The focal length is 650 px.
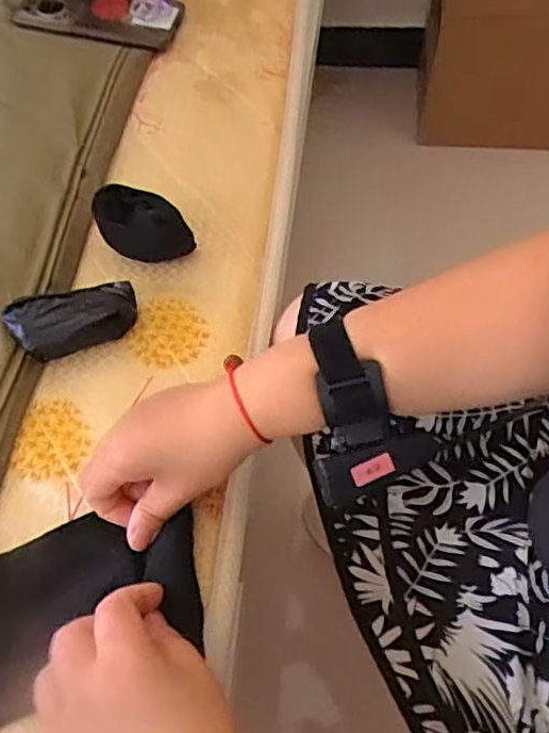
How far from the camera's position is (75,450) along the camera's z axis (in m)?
0.449

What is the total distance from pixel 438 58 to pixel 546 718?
0.977 metres

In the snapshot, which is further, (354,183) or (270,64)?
(354,183)

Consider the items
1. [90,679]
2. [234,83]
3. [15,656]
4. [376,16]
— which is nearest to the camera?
[90,679]

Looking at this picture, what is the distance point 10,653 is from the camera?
1.263 feet

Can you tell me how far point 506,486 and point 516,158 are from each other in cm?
84.0

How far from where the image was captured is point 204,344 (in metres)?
0.490

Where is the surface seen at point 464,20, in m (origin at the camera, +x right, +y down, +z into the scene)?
(0.276, -0.503, 0.966)

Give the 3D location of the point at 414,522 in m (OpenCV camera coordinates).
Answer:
(0.099, 0.110, 0.462)

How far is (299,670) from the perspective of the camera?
118.4 centimetres

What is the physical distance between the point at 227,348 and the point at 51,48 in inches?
14.49

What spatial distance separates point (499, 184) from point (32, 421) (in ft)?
3.173

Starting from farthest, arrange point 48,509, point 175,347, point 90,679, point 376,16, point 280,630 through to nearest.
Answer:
1. point 280,630
2. point 376,16
3. point 175,347
4. point 48,509
5. point 90,679

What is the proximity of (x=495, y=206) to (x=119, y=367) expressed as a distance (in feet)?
2.993

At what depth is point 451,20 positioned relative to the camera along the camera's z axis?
0.970m

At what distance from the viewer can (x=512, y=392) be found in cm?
36.4

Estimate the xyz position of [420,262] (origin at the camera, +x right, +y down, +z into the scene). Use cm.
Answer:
(27.8, -19.7, 125.3)

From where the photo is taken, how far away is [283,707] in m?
1.181

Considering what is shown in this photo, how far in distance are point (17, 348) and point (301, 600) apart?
90.4cm

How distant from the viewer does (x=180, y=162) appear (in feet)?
1.924

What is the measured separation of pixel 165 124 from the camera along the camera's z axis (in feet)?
1.988

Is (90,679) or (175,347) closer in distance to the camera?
(90,679)

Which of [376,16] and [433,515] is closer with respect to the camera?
[433,515]
